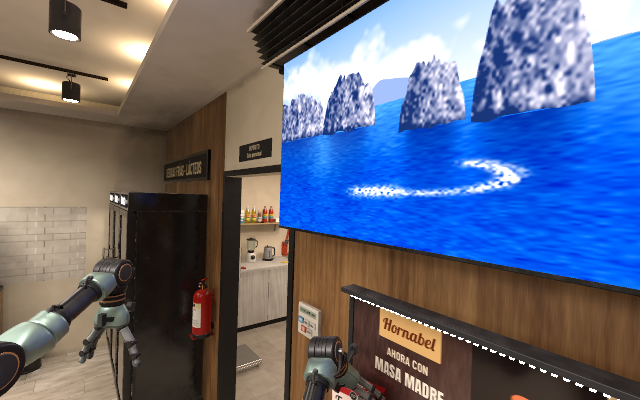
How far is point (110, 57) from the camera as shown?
249.9 cm

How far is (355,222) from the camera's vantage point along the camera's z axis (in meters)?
1.036

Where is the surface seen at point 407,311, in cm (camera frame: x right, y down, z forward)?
(22.4, 28.5, 79.2)

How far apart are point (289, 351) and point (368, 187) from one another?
3.847 feet

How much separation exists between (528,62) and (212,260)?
2638 millimetres

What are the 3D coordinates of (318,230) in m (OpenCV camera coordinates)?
(-0.006, 0.118, 1.194)

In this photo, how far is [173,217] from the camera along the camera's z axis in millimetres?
2636

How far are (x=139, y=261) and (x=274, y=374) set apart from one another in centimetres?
193.2

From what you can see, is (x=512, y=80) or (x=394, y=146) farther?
(x=394, y=146)

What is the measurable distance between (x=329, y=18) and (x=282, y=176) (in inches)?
25.81

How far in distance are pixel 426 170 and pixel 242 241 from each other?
4526 millimetres

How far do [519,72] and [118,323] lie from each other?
3.716 feet

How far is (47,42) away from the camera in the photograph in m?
2.276

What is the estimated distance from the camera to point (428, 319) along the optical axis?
744mm

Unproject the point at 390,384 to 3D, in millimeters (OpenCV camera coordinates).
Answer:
(201, 526, 883)

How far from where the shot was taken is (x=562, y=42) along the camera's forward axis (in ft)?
1.963

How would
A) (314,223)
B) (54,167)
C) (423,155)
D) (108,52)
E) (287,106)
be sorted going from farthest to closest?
(54,167)
(108,52)
(287,106)
(314,223)
(423,155)

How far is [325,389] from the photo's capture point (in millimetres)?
685

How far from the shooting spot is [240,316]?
4.342 m

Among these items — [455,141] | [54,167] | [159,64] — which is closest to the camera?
[455,141]

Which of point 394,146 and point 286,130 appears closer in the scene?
point 394,146

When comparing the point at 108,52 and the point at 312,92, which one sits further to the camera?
the point at 108,52

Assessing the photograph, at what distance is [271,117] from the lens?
194.1 cm
